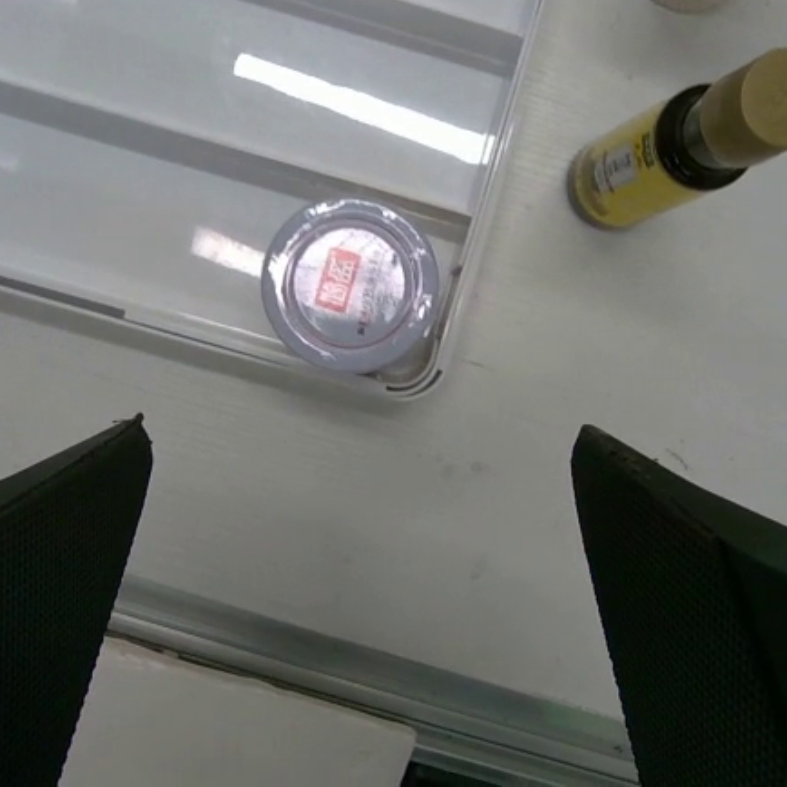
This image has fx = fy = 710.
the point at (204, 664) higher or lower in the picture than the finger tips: lower
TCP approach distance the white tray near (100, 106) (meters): 0.220
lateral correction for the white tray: left
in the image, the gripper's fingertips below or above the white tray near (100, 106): below
